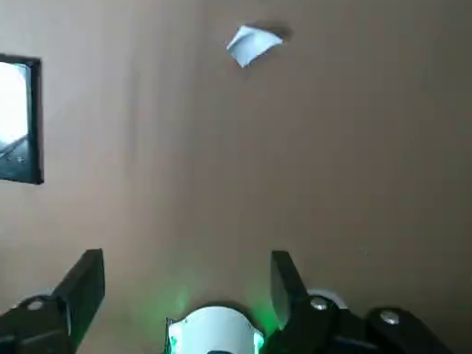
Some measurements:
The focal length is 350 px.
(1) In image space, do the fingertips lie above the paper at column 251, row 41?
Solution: No.
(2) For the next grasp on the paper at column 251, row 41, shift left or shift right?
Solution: Right, I think.
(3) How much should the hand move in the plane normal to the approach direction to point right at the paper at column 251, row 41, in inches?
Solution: You'd move 2.6 in right and 5.8 in up.
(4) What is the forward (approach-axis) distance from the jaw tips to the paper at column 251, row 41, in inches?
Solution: The paper at column 251, row 41 is 14.2 in ahead.
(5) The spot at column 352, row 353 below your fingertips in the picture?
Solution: Yes.
